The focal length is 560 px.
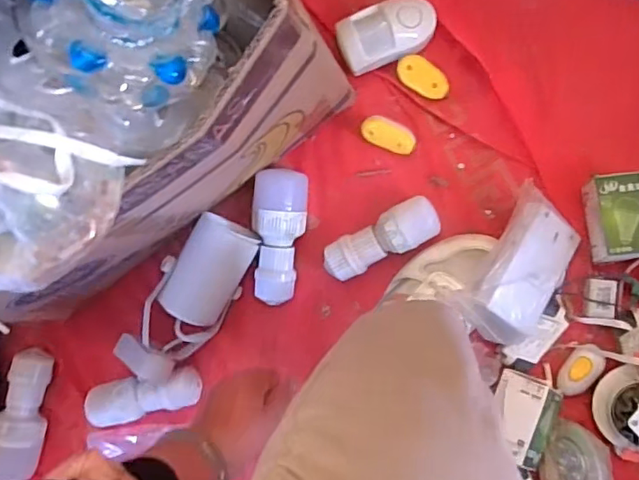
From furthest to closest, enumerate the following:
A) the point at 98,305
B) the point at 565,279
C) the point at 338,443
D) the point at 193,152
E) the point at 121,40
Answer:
1. the point at 98,305
2. the point at 565,279
3. the point at 193,152
4. the point at 121,40
5. the point at 338,443

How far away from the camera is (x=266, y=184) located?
60.3cm

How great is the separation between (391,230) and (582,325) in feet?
0.75

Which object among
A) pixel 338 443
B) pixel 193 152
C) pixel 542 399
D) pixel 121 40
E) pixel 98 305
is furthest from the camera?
pixel 98 305

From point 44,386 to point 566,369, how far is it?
59.8 centimetres

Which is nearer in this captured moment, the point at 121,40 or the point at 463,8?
the point at 121,40

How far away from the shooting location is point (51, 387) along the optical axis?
71.3 cm

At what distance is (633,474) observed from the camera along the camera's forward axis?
55.8cm

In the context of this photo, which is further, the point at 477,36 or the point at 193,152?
the point at 477,36

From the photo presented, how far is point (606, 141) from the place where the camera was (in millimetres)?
567

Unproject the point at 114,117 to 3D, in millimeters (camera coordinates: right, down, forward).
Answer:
(-129, -77, 364)

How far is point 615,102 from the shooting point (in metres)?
0.56

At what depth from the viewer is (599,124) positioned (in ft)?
1.87

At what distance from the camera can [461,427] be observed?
23.3 centimetres

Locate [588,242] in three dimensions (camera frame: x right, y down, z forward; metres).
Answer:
(0.286, 0.003, 0.569)

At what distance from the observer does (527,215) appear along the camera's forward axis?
0.53 m

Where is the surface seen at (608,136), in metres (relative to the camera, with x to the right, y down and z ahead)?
(0.308, -0.110, 0.567)

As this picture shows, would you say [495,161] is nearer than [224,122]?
No

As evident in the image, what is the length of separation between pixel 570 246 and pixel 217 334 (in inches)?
15.51

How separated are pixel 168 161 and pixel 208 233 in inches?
8.08

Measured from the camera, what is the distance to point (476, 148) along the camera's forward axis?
60.9 cm

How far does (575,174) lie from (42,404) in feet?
2.21

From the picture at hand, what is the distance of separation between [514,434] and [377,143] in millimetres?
329
